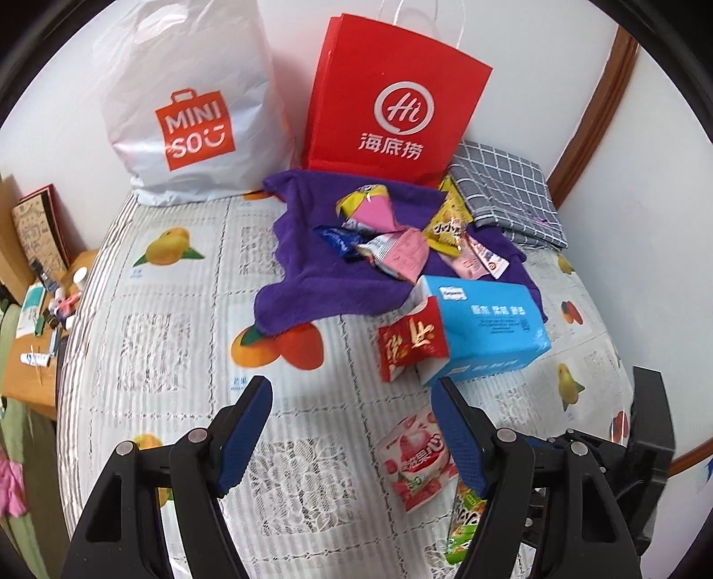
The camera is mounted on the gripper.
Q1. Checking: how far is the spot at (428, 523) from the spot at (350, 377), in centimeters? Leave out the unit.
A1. 15.0

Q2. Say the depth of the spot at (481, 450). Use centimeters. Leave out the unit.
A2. 6.7

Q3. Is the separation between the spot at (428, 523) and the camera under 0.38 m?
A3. Yes.

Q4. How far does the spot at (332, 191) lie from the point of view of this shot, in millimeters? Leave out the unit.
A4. 364

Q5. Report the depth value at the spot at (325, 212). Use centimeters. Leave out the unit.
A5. 35.2

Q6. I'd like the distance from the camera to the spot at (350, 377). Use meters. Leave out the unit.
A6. 0.235

